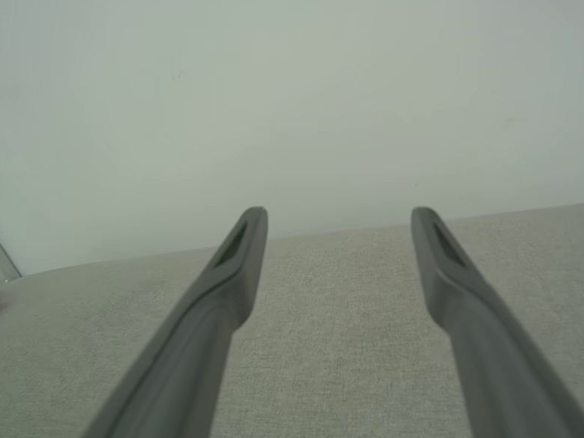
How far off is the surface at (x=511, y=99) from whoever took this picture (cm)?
Around 52.5cm
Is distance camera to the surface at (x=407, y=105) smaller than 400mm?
Nope
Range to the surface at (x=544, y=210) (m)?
Around 0.416m
